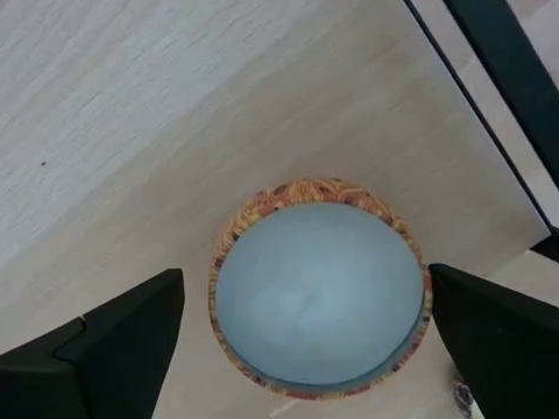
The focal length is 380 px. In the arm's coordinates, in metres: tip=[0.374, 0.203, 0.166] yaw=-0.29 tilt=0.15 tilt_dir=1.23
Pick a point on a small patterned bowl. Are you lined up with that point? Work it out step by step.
Small patterned bowl: at (319, 286)
Where the gripper would land: (302, 279)
Offset right in the image ≈ 0.004 m
Offset up in the image ≈ 0.002 m
Image right, in the arm's axes = (cos(yaw), sin(yaw)) = (cos(-0.29), sin(-0.29)) = (0.958, -0.286)
Image up, in the arm's axes = (-sin(yaw), cos(yaw)) = (0.286, 0.958)
Move = offset right × image right + offset up × image up = 0.004 × (0.958, -0.286) + 0.002 × (0.286, 0.958) = (0.004, 0.001) m
Target = tip + move = (0.374, 0.203) + (0.004, 0.001) = (0.378, 0.204) m
Distance to move = √(0.004² + 0.001²) = 0.004 m
Lined up (within 0.02 m)? 0.004 < 0.02, so yes
